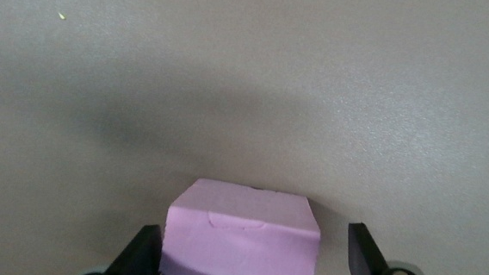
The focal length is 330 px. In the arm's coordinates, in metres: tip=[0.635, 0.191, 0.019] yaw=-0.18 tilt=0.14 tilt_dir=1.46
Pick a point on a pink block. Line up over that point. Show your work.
Pink block: pixel (242, 244)
Going straight down, the gripper lands at: (255, 229)
Gap right in the image ≈ -0.002 m
Gap up in the image ≈ 0.007 m, ignoring height (the point only appears below the landing spot because of the viewpoint)
Image right, in the arm's axes = (cos(yaw), sin(yaw)) = (cos(-0.18), sin(-0.18)) = (0.984, -0.179)
Image up, in the arm's axes = (-sin(yaw), cos(yaw)) = (0.179, 0.984)
Move = gap right × image right + gap up × image up = -0.002 × (0.984, -0.179) + 0.007 × (0.179, 0.984) = (-0.001, 0.007) m
New position = tip + move = (0.635, 0.191) + (-0.001, 0.007) = (0.634, 0.198) m
Length of the move = √((-0.001)² + 0.007²) = 0.007 m
Lined up already (within 0.02 m)? 0.007 < 0.02, so yes
